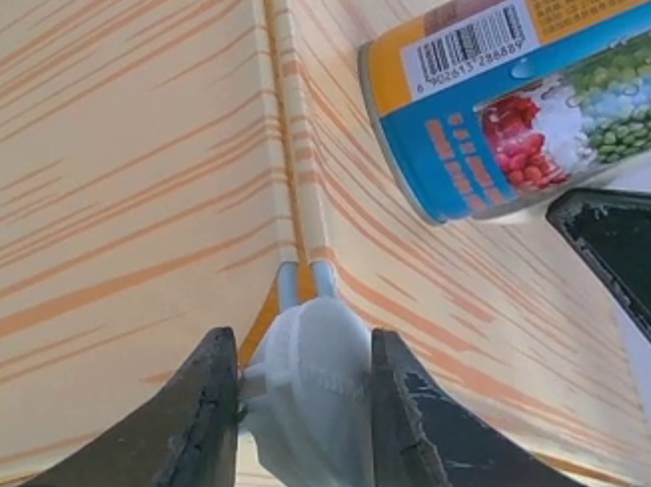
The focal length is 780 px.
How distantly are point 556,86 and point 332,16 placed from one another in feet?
0.22

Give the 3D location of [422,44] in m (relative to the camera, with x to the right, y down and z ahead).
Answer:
(0.030, -0.061, 0.239)

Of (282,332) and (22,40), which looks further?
(22,40)

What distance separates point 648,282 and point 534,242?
0.14 m

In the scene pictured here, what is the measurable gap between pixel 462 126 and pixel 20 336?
0.447 ft

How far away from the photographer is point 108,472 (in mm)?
82

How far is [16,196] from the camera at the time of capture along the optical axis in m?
0.21

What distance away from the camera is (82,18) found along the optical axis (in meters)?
0.22

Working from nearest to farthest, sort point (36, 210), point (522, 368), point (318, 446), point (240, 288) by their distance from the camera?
1. point (318, 446)
2. point (240, 288)
3. point (36, 210)
4. point (522, 368)

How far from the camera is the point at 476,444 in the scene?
0.297 feet

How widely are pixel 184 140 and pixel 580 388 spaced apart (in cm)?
24.2

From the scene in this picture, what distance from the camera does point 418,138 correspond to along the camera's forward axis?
237 millimetres

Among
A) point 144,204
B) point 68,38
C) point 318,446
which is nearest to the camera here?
point 318,446

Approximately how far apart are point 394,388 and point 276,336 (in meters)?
0.03

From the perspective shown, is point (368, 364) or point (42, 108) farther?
point (42, 108)

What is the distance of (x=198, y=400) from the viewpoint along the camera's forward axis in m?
0.10

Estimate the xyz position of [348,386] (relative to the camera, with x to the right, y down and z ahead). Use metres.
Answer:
(0.004, 0.025, 0.134)

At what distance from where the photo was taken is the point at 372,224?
0.20 metres

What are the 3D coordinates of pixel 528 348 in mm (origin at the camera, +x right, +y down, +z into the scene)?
(76, 40, 293)

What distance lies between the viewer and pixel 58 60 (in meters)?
0.22

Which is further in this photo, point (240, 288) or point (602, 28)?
point (602, 28)

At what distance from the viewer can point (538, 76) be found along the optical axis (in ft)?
0.73

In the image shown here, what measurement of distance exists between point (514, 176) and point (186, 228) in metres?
0.11
